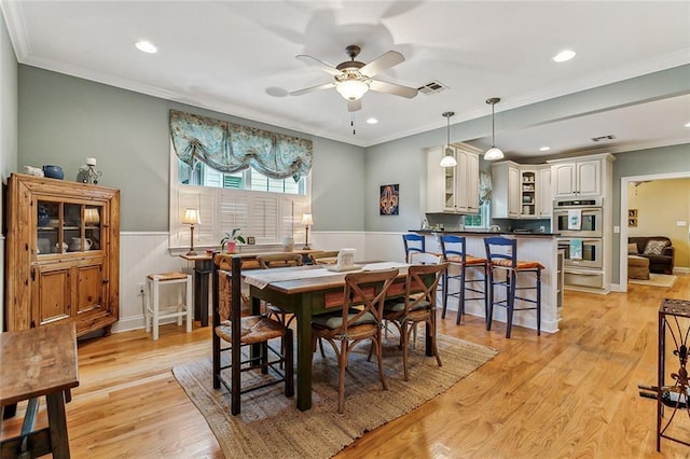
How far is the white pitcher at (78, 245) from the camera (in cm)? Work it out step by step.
Endpoints: (68, 244), (93, 244)
Physical size ≈ 23.5 cm
Apparent size = 93 − 68 = 25 px
Focal length ≈ 340 px
Depth = focal length × physical size ÷ apparent size = 340 × 23.5 ÷ 25 = 319.6 cm
